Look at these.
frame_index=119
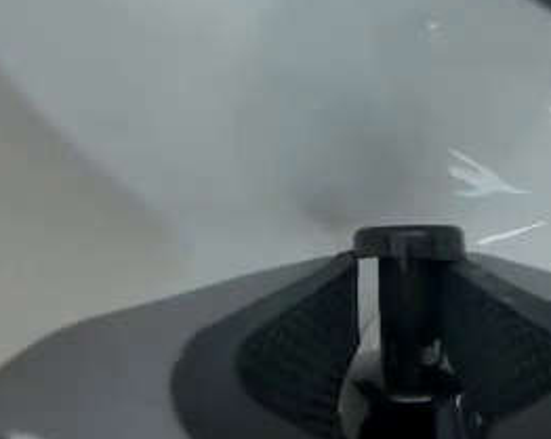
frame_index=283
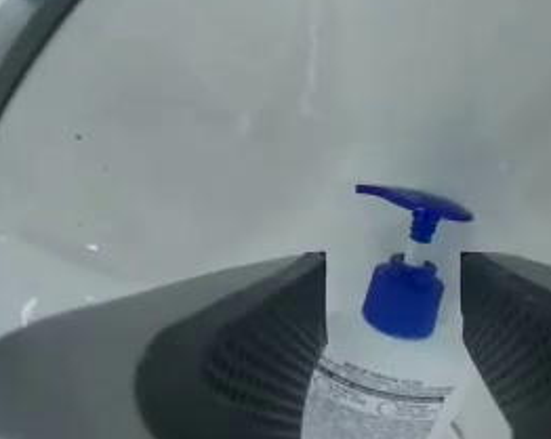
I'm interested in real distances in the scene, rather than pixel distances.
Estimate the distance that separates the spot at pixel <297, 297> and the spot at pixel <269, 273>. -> 1.0 cm
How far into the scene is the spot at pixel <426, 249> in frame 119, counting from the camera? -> 9.8 cm
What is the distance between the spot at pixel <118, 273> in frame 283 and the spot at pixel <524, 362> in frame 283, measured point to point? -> 18.8 cm
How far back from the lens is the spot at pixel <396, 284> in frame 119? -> 10.7 cm
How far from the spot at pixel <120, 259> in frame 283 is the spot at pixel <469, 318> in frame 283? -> 16.9 cm
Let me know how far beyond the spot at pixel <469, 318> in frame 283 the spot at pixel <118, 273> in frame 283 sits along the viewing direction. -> 9.2 cm
